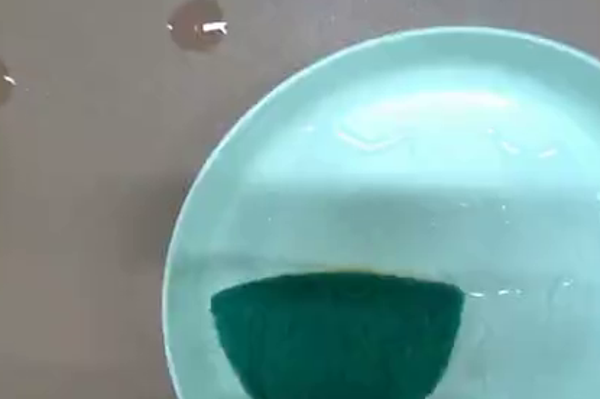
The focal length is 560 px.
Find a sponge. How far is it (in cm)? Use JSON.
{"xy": [337, 354], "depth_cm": 12.9}
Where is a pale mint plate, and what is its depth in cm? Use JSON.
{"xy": [590, 282], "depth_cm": 18.9}
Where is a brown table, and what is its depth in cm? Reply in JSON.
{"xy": [42, 398], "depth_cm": 20.8}
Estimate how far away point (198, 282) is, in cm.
18.5
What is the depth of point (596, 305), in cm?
19.0
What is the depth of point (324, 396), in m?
0.13
